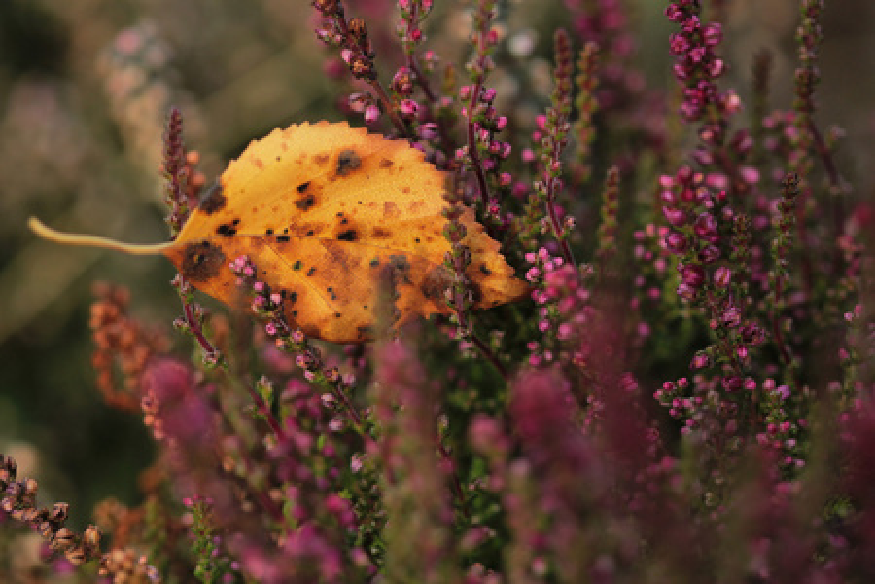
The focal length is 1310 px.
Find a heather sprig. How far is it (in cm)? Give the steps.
Location: (175, 222)
Edges: (172, 109), (207, 365)
Size in the image = sqrt((207 - 172)**2 + (365 - 109)**2) = 258 px
True size ~ 4.0 cm
Distance = focal length * true size / size in the image = 1310 * 4.0 / 258 = 20.3 cm
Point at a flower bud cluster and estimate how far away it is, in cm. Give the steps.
Location: (557, 306)
Edges: (545, 248), (572, 361)
Size in the image = sqrt((572 - 545)**2 + (361 - 248)**2) = 116 px
True size ~ 1.8 cm
Distance = focal length * true size / size in the image = 1310 * 1.8 / 116 = 20.3 cm
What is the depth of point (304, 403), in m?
0.23
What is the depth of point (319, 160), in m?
0.21
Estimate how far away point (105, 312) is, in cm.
25.1
